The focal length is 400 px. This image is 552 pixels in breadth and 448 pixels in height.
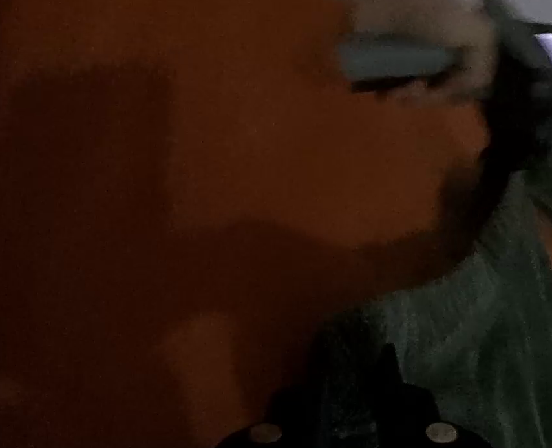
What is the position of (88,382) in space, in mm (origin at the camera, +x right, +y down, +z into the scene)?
(-68, 53, 122)

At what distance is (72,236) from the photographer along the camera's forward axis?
0.459ft

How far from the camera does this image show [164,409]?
0.430ft

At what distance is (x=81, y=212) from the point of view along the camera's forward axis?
0.479 feet

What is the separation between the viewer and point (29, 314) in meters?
0.12

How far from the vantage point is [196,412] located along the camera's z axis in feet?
0.45

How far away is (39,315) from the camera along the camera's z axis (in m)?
0.12

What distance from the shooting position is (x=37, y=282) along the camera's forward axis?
4.97 inches

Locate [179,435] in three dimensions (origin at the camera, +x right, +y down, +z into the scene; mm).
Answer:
(-39, 76, 129)

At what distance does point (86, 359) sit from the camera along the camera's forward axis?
125 millimetres

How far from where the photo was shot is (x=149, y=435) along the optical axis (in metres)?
0.12
